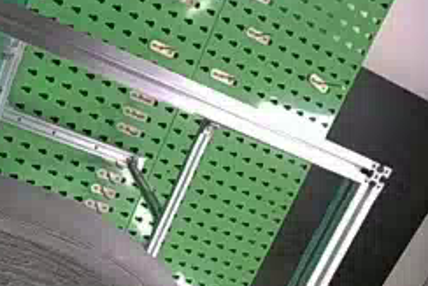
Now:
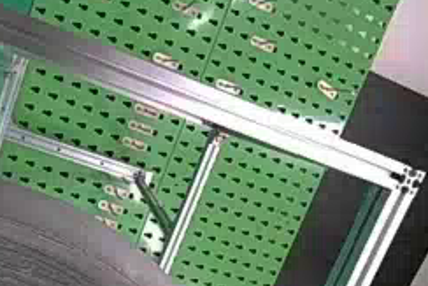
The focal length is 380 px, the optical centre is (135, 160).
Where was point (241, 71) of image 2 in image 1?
[235, 61]
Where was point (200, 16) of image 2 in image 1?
[198, 5]
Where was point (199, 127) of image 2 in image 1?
[192, 116]
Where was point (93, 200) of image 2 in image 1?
[86, 183]
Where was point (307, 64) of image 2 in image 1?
[301, 57]
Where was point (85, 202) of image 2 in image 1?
[78, 184]
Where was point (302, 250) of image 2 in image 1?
[287, 237]
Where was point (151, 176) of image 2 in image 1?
[144, 161]
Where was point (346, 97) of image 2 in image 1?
[337, 91]
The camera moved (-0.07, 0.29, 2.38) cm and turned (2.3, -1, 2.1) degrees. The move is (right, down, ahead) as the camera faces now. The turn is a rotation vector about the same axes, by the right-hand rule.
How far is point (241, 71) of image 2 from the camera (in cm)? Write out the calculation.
Same point in image 1: (235, 61)
Lens distortion: small
Without the rotation = (235, 61) rotated by (-2.3, 1, -2.1) degrees = (238, 73)
Disparity in x = 238 - 241 = -3 px, too small to triangulate
Estimated depth ≈ 110.2 cm
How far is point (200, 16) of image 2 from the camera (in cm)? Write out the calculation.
Same point in image 1: (198, 5)
Lens distortion: small
Without the rotation = (198, 5) rotated by (-2.3, 1, -2.1) degrees = (198, 20)
Disparity in y = 20 - 16 = 4 px, too small to triangulate
Estimated depth ≈ 105.6 cm
